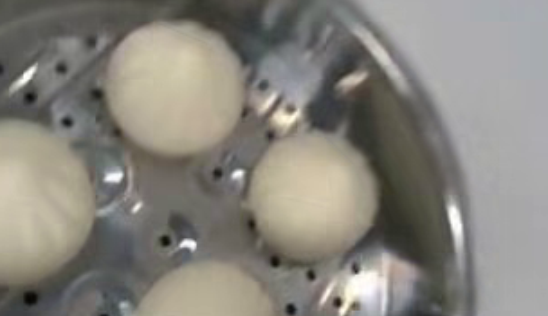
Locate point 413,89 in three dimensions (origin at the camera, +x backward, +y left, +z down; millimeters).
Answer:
(-334, -78, -38)

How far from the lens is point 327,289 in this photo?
348 millimetres

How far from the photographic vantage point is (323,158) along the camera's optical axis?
32.7 centimetres

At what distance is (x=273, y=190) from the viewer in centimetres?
32.9

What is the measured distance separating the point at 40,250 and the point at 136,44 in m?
0.12

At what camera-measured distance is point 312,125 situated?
1.209ft

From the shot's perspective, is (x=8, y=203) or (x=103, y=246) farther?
(x=103, y=246)

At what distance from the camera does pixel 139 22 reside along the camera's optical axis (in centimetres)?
35.9

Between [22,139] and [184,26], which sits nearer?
[22,139]

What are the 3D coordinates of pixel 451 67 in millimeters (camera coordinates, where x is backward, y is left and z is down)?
(-552, -163, -82)

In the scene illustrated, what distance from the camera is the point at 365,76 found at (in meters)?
0.35

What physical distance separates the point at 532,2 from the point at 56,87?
1.230 feet

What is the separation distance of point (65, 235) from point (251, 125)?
0.451ft

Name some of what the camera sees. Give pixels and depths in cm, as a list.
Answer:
- baozi [175,87]: 31.2 cm

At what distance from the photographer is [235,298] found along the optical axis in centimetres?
27.4

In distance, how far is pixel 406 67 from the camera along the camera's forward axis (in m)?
0.34

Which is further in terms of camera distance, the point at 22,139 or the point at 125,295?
the point at 125,295

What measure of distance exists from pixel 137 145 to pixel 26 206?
0.271 feet
